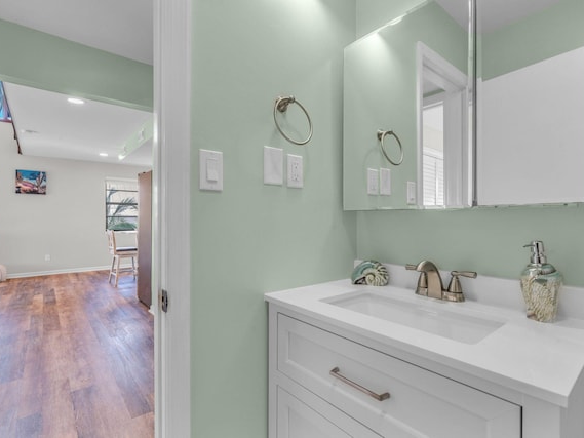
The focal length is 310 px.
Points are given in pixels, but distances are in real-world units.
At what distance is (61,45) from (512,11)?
2986mm

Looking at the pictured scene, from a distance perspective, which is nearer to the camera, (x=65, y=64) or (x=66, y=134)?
(x=65, y=64)

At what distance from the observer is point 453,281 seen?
41.7 inches

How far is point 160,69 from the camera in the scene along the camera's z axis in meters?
0.96

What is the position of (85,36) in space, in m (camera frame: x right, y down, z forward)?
(-1.59, -1.41, 2.43)

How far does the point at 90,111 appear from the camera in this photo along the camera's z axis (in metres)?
3.68

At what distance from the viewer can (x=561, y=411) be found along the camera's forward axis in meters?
0.49

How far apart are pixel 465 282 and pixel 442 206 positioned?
0.90 feet

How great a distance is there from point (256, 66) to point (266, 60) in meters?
0.06

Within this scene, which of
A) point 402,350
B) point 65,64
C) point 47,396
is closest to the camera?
point 402,350

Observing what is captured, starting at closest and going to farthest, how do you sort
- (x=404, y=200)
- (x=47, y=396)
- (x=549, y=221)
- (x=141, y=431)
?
(x=549, y=221), (x=404, y=200), (x=141, y=431), (x=47, y=396)

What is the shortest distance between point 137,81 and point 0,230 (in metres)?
5.34

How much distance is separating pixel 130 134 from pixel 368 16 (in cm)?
440

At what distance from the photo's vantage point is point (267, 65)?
3.75ft

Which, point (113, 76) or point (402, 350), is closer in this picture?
point (402, 350)

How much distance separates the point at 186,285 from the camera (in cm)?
94

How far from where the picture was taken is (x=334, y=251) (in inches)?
53.7

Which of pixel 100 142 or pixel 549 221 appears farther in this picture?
pixel 100 142

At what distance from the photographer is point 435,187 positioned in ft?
3.72

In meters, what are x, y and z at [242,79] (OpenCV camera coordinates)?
(-0.17, -0.48, 1.08)

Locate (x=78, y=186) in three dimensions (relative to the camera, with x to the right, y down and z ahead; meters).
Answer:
(-4.60, -0.71, 6.81)

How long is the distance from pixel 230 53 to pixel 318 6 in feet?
1.73

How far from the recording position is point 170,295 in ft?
3.02
